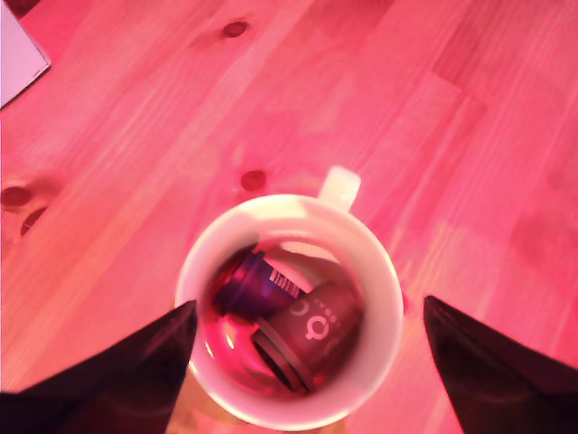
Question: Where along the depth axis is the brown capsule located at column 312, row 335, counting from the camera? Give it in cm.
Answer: The image puts the brown capsule located at column 312, row 335 at a depth of 16.7 centimetres.

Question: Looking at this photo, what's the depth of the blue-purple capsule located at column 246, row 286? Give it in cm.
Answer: The estimated depth of the blue-purple capsule located at column 246, row 286 from the camera is 17.6 centimetres.

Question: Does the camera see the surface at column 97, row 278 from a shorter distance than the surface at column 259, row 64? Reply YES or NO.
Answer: YES

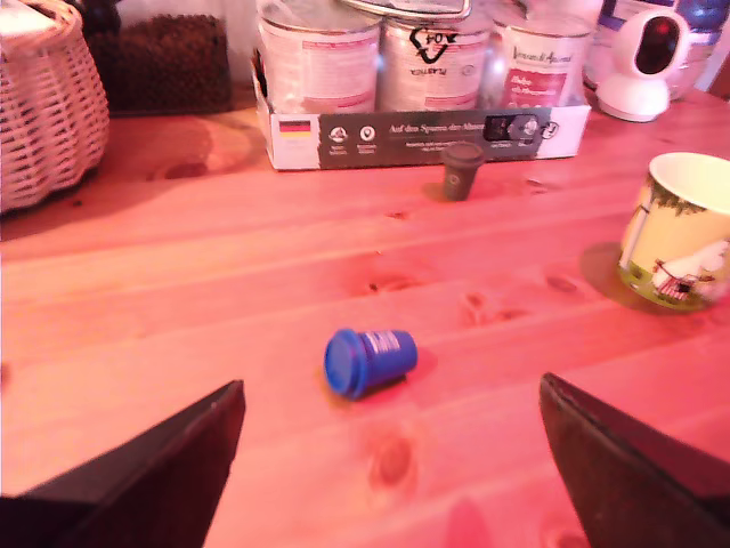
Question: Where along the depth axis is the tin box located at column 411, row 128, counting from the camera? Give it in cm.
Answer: The image puts the tin box located at column 411, row 128 at a depth of 46.5 centimetres.

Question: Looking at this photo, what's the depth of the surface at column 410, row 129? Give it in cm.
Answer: The estimated depth of the surface at column 410, row 129 from the camera is 46.5 centimetres.

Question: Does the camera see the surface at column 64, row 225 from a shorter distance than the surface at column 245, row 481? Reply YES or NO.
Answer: NO

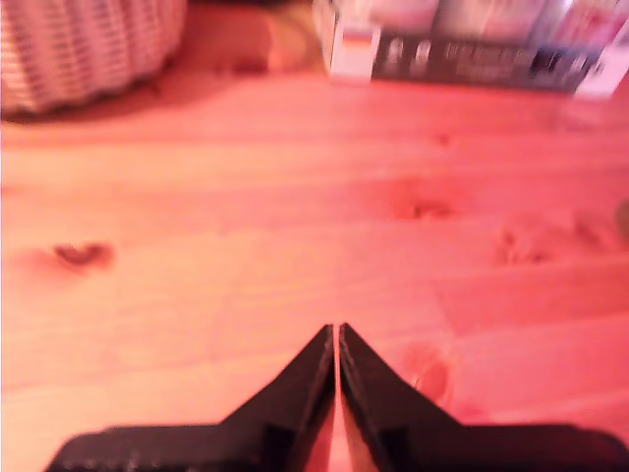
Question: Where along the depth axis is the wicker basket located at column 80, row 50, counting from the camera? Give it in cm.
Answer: The image puts the wicker basket located at column 80, row 50 at a depth of 30.9 centimetres.

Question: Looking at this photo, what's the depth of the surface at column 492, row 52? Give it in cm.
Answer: The estimated depth of the surface at column 492, row 52 from the camera is 41.9 centimetres.

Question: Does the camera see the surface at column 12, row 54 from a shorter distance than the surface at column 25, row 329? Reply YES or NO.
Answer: NO

